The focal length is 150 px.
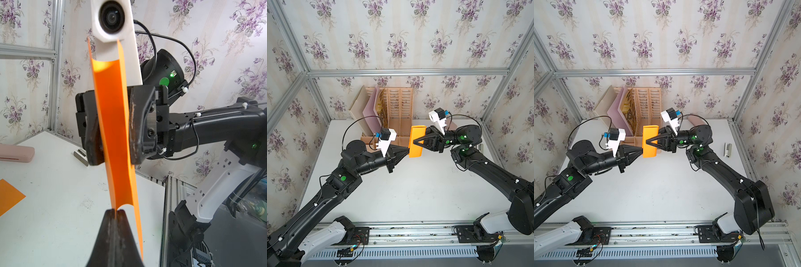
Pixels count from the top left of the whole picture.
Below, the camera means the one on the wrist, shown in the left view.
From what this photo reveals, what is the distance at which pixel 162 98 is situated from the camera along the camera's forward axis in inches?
6.48

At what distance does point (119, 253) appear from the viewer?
6.3 centimetres

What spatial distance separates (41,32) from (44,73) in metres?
0.169

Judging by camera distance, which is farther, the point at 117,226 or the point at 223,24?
the point at 223,24

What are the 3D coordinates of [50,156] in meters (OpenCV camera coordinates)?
(-0.386, 0.101, 0.649)

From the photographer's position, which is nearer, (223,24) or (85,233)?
(85,233)

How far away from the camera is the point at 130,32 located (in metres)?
0.129

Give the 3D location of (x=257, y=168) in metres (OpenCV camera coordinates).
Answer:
(0.274, 0.073, 0.370)

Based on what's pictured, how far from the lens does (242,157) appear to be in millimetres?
369

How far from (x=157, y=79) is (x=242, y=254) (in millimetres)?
672

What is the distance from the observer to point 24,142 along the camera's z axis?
669mm

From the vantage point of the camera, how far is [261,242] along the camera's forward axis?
652 mm

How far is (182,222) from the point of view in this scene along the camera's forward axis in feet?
1.580

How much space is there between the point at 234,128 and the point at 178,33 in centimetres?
48.5

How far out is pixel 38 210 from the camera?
0.445m

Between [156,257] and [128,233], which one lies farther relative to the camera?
[156,257]

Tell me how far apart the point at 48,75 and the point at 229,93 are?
2.787 feet
